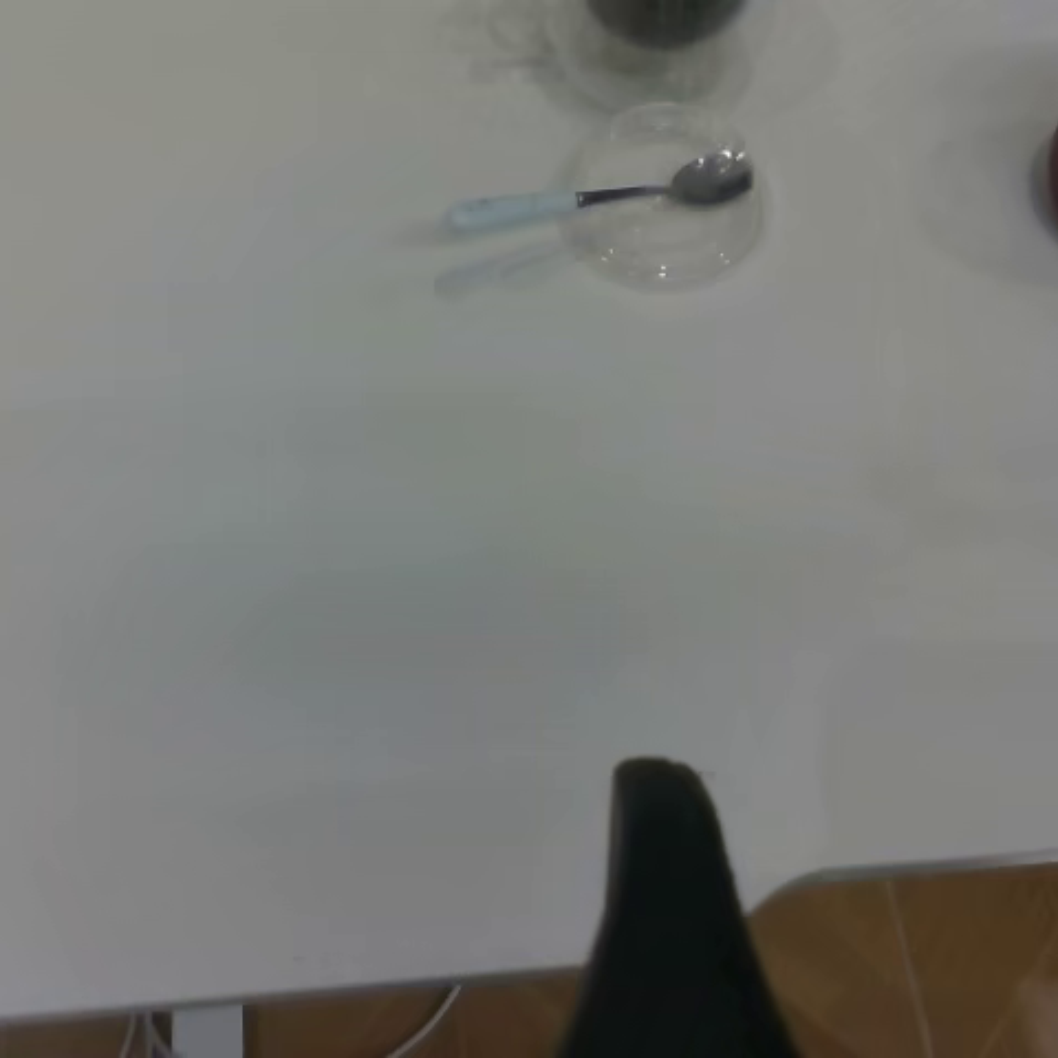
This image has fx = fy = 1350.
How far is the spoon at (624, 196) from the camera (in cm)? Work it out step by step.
Real span ≈ 12.9 cm
Edges: (454, 230), (752, 171)
Span in the image = √((752 − 454)² + (230 − 171)²) = 304 px
Depth = focal length × real span ÷ span in the image = 1350 × 12.9 ÷ 304 = 57.3 cm
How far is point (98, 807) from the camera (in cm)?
46.8
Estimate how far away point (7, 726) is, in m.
0.481
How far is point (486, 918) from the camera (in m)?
0.451
